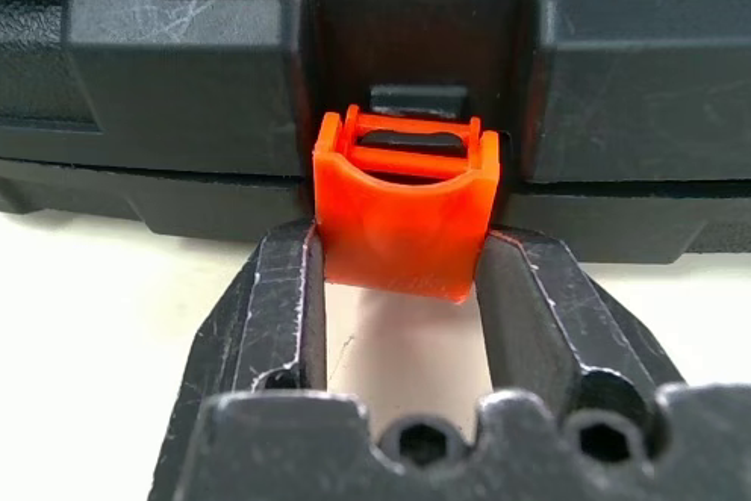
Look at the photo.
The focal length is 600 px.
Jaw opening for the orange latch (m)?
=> ~0.026 meters.
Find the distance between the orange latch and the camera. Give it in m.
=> ~0.094 meters.
